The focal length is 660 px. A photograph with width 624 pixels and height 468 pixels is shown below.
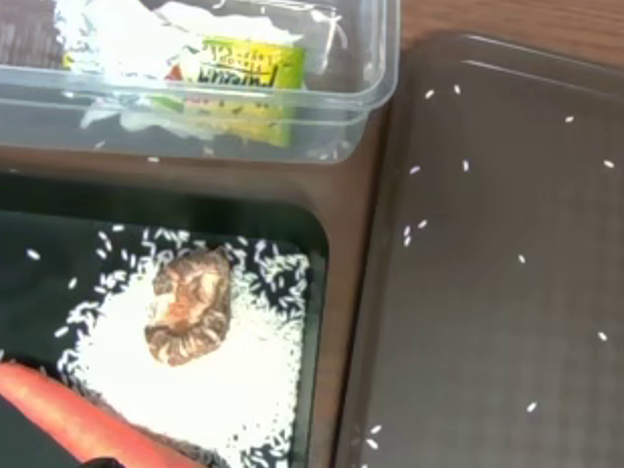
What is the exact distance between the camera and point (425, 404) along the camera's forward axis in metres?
0.368

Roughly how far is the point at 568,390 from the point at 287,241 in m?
0.190

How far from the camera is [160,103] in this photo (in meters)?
0.349

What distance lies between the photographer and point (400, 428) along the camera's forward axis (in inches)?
14.33

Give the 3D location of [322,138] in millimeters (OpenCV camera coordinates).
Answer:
(7, -53, 373)

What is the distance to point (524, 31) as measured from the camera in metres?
0.448

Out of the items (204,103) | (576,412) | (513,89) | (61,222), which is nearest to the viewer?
(204,103)

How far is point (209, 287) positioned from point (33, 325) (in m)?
0.094

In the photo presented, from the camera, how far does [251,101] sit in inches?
13.10

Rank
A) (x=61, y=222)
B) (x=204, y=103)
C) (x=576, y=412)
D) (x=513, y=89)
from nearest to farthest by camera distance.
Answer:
(x=204, y=103) < (x=576, y=412) < (x=61, y=222) < (x=513, y=89)

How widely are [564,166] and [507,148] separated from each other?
1.58 inches

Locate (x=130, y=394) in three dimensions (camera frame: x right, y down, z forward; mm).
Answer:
(-92, 84, 364)

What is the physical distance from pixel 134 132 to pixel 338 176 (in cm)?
11.5

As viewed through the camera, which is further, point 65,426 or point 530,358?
point 530,358

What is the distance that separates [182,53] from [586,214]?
0.860 feet

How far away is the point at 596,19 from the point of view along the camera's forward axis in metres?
0.455

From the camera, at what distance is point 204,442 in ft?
1.176

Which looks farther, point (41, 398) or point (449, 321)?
point (449, 321)

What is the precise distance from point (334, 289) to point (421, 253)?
57mm

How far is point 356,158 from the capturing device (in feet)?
1.357

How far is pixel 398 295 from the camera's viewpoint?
38.6cm

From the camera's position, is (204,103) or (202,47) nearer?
(204,103)

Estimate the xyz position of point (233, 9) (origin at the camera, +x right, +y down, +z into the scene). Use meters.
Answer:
(-0.047, -0.142, 0.439)
